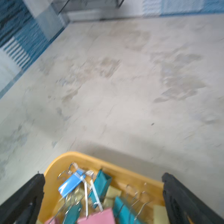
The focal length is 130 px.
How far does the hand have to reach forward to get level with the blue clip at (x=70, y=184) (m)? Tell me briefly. Approximately 0.089 metres.
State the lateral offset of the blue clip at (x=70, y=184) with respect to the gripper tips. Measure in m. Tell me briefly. Roughly 0.062 metres left for the blue clip at (x=70, y=184).
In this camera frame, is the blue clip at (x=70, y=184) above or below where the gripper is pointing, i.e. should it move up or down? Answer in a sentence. The gripper should go down.
